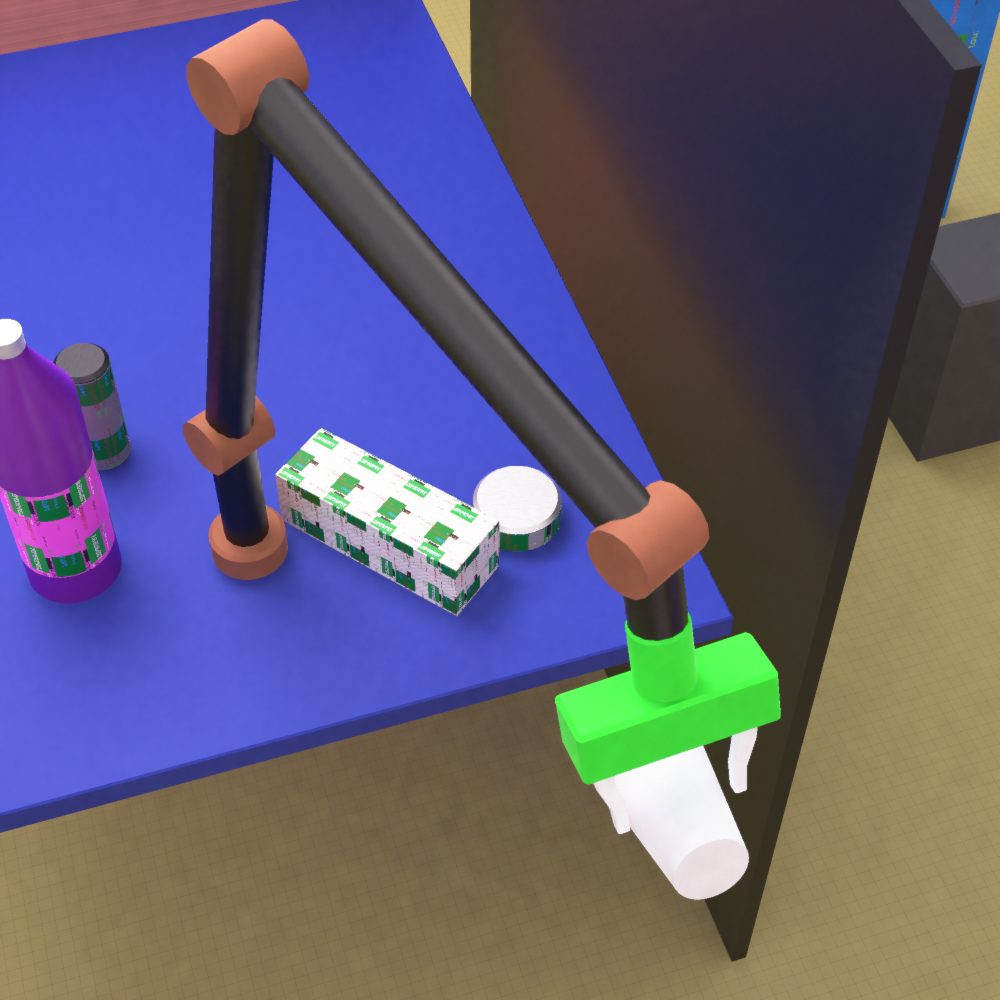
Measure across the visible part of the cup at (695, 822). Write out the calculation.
Physical size ~ 6.7 cm
Edge pixels: (644, 844), (729, 809)
Apparent size = sqrt((729 - 644)**2 + (844 - 809)**2) = 92 px
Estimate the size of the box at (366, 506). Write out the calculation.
Physical size ~ 21.9 cm
Edge pixels: (286, 463), (490, 575)
Apparent size = sqrt((490 - 286)**2 + (575 - 463)**2) = 233 px
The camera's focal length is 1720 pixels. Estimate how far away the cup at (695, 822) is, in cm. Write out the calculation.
Depth = focal length * physical size / apparent size = 1720 * 6.7 / 92 = 125.3 cm
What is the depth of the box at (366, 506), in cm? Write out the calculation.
Depth = focal length * physical size / apparent size = 1720 * 21.9 / 233 = 161.7 cm
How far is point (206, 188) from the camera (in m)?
1.975
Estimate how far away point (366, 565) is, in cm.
162.5
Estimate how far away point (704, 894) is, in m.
1.252
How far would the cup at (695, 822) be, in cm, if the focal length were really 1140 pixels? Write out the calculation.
Depth = focal length * physical size / apparent size = 1140 * 6.7 / 92 = 83.0 cm
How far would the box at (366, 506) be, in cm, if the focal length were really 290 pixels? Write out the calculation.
Depth = focal length * physical size / apparent size = 290 * 21.9 / 233 = 27.3 cm
